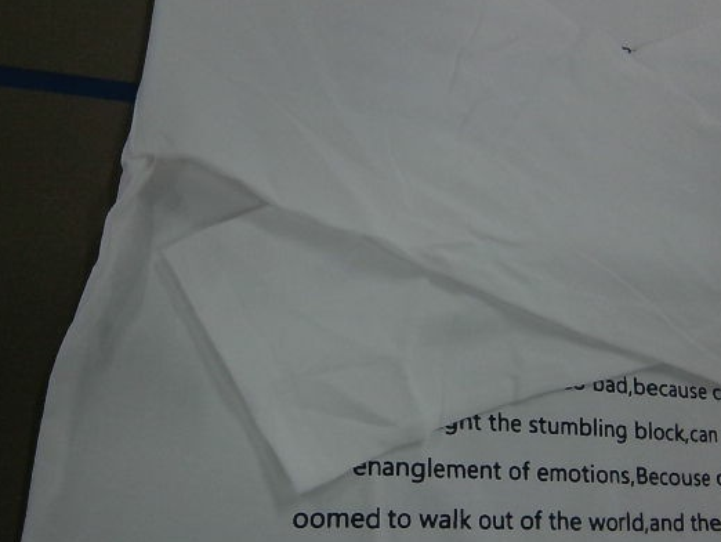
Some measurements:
In the actual world, the spot at pixel (x=423, y=338) is how far from the spot at pixel (x=532, y=159), in centimeters?
12cm
What's the z-distance of the spot at pixel (x=316, y=371) from the camera, in centimeters?
29cm
I'd like to know the distance between the spot at pixel (x=383, y=284) and the spot at pixel (x=158, y=138). [centimeters]
13cm
Please verify whether the lens is less than 20cm from the spot at pixel (x=423, y=338). Answer yes or no.
no
Measure the spot at pixel (x=316, y=371) to the spot at pixel (x=352, y=279), straight line. [centimeters]
5cm
Is it the spot at pixel (x=158, y=138) or the spot at pixel (x=532, y=159) that's closer to the camera?
the spot at pixel (x=158, y=138)
How far away from the viewer does the spot at pixel (x=720, y=288) sit, in centimeters?
37cm
